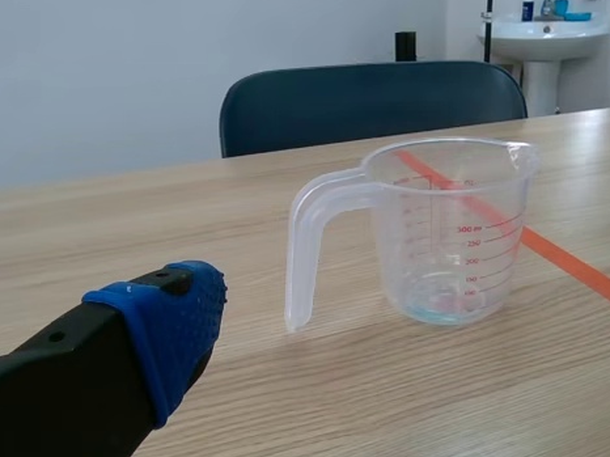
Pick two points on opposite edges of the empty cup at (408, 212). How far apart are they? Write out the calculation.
Actual size ≈ 10.5 cm
Edge pixels: (406, 141), (412, 319)
Apparent size = √((412 − 406)² + (319 − 141)²) = 178 px
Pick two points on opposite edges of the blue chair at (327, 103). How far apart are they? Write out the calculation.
Actual size ≈ 42.2 cm
Edge pixels: (219, 118), (511, 79)
Apparent size = √((511 − 219)² + (118 − 79)²) = 295 px
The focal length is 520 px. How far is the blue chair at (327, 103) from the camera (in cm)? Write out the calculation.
Distance = focal length × actual size ÷ apparent size = 520 × 42.2 ÷ 295 = 74.4 cm
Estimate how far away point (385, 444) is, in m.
0.225
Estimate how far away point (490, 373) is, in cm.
26.3
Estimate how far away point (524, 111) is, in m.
0.755
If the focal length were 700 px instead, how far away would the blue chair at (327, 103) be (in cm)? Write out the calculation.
Distance = focal length × actual size ÷ apparent size = 700 × 42.2 ÷ 295 = 100.1 cm
